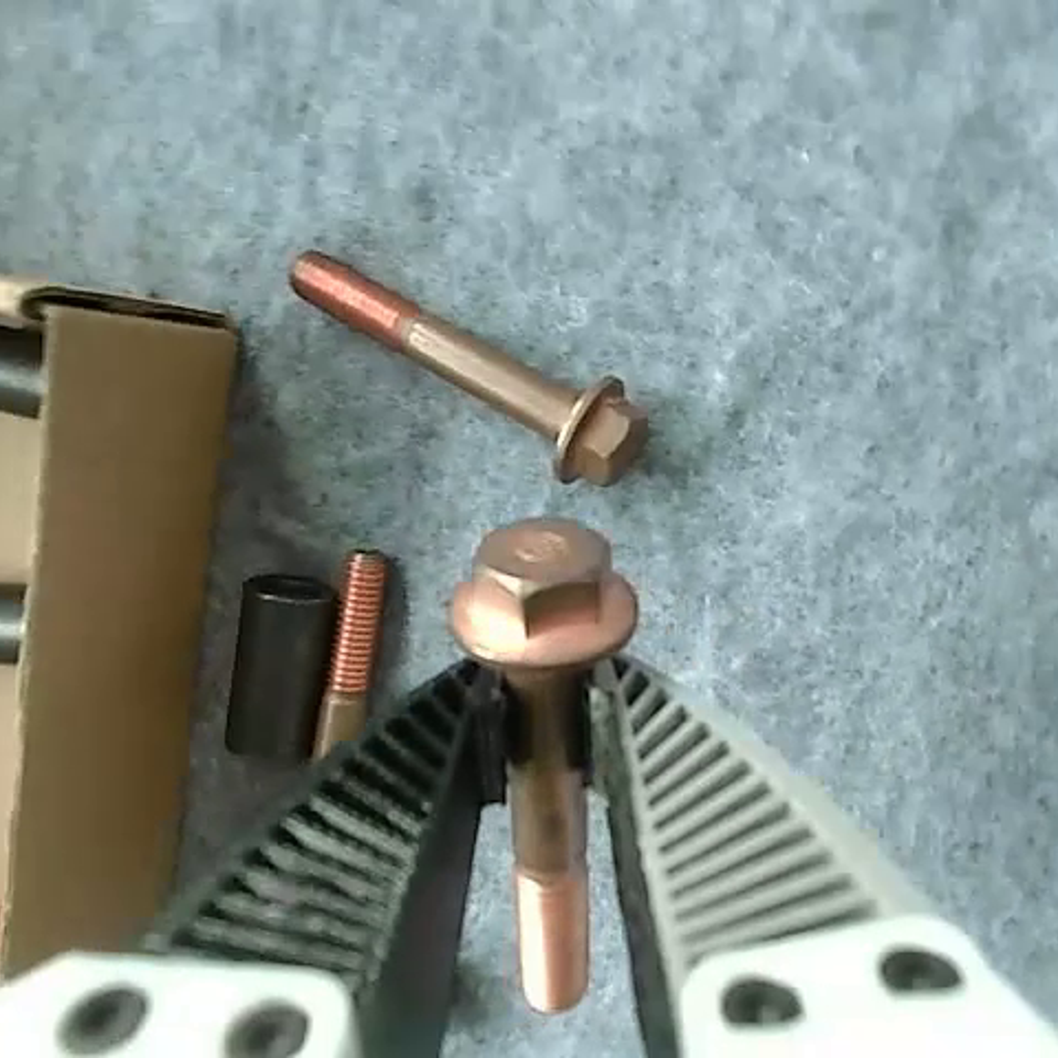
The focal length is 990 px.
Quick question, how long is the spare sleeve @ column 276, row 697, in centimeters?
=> Roughly 3.7 cm.
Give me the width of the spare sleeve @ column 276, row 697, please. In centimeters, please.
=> 1.8 cm, roughly.
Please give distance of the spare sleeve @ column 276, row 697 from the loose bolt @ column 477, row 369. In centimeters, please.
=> Looks like 7.5 cm.
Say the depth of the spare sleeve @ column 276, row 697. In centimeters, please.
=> Depth: 19.4 cm.
